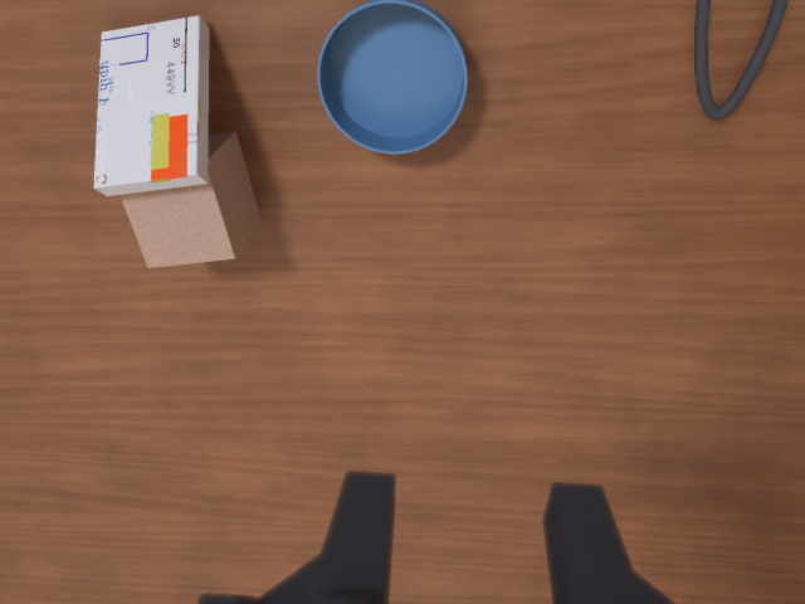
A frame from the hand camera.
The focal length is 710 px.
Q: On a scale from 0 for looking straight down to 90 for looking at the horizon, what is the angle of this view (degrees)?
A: 31 deg
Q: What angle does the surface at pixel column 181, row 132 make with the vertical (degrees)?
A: 47 deg
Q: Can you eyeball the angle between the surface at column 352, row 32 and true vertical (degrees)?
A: 90 deg
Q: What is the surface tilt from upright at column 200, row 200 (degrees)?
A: 90 deg
